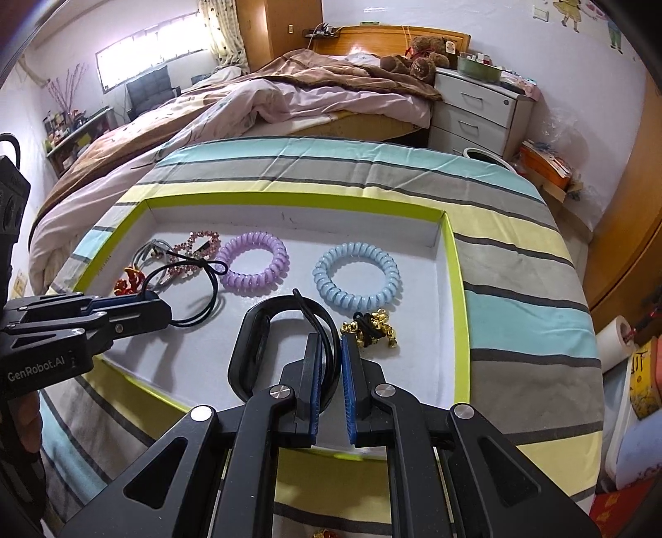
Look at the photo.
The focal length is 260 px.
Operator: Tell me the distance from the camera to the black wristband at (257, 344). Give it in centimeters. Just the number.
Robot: 12.4
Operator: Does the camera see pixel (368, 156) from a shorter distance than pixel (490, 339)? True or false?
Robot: False.
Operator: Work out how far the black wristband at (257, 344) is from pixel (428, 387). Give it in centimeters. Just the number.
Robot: 9.3
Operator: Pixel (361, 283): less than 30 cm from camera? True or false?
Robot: True.
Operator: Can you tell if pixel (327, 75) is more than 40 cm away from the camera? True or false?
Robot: True.
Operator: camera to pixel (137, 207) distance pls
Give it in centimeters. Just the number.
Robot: 19.6
